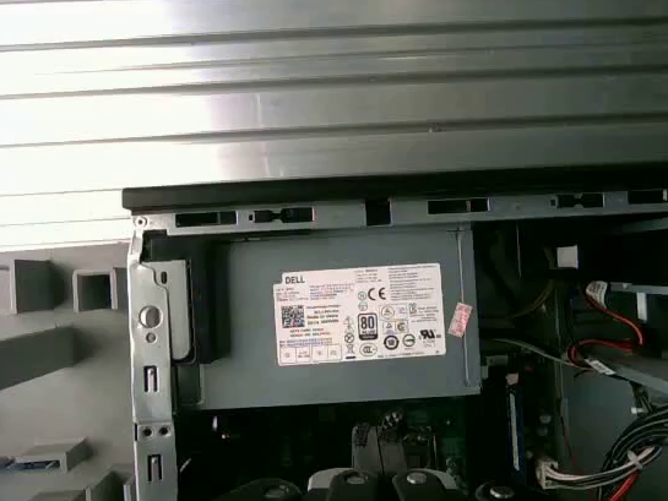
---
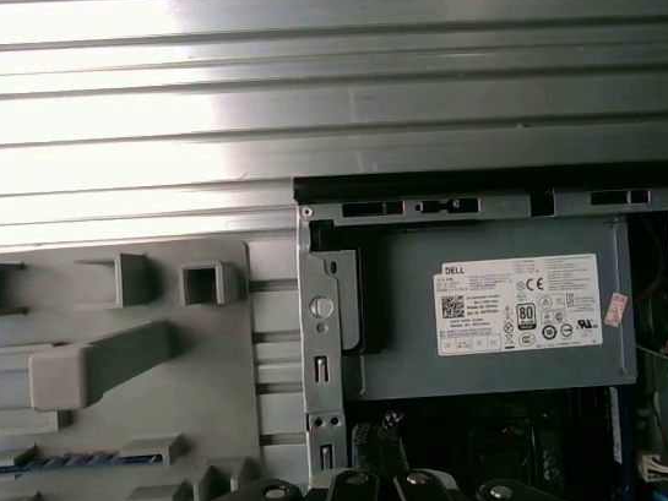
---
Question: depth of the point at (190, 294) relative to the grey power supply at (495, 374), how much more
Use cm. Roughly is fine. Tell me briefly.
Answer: It's 12 cm farther away.

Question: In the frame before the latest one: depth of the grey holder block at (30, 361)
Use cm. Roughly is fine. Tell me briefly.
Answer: Somewhere near 32 cm.

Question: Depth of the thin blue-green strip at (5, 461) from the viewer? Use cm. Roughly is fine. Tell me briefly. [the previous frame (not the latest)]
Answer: Its depth is about 36 cm.

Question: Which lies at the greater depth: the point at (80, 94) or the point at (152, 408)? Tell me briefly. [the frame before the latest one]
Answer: That would be the point at (80, 94).

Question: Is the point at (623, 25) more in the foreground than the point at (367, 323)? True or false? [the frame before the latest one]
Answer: False

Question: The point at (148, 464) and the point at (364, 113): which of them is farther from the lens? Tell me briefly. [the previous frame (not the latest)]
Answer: The point at (364, 113) is further away.

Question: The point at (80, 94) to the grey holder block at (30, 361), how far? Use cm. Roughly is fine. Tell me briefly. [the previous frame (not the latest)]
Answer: The distance is about 21 cm.

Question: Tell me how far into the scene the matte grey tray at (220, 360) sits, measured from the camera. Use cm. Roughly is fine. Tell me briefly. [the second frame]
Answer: About 37 cm from the camera.

